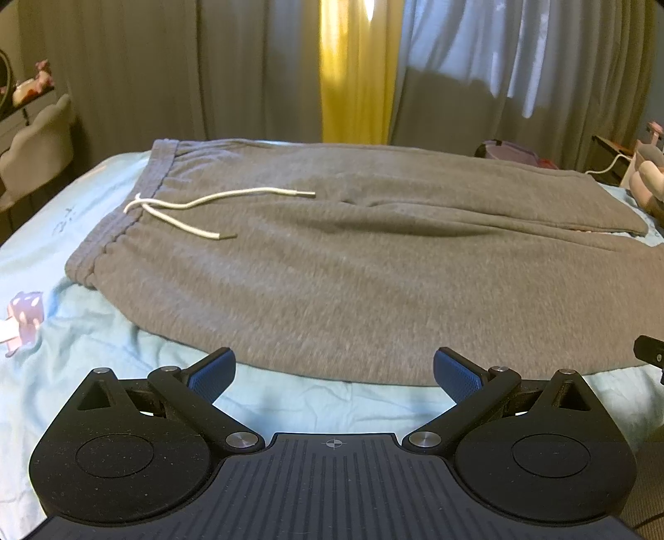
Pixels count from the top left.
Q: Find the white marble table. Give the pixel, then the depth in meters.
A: I don't see a white marble table.
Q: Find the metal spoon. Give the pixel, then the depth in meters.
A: This image doesn't seem to have a metal spoon in it.
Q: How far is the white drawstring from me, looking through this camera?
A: It's 0.346 metres away.
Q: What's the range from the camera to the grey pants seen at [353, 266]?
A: Roughly 0.302 metres.
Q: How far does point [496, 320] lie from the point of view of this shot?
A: 0.269 metres or so.
